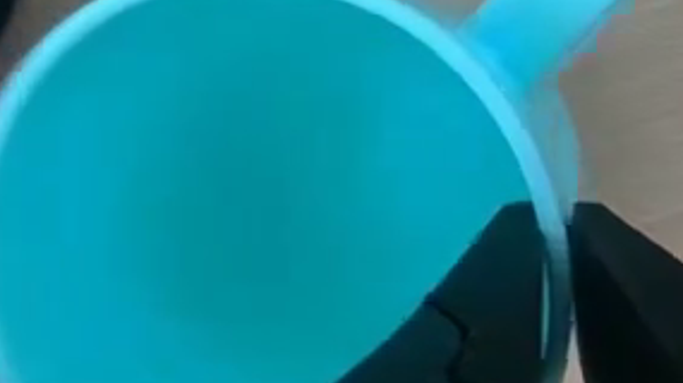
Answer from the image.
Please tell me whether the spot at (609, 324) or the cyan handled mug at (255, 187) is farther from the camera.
the cyan handled mug at (255, 187)
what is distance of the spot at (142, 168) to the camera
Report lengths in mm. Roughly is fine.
130 millimeters
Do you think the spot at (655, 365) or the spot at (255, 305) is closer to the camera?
the spot at (655, 365)
